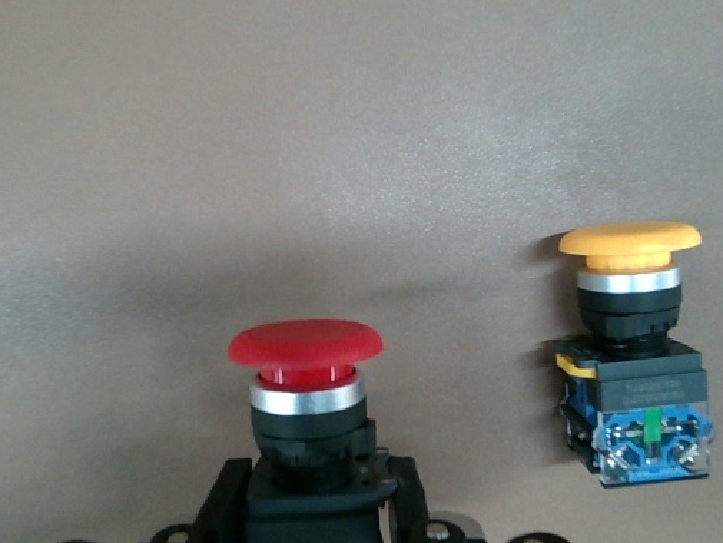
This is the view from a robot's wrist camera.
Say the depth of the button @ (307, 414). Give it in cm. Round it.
13 centimetres
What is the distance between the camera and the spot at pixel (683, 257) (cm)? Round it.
19 centimetres
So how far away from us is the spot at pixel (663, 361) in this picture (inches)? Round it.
6 inches
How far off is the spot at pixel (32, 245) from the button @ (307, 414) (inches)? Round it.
5 inches
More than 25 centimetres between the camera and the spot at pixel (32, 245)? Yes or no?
no
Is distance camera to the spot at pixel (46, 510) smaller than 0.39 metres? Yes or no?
yes
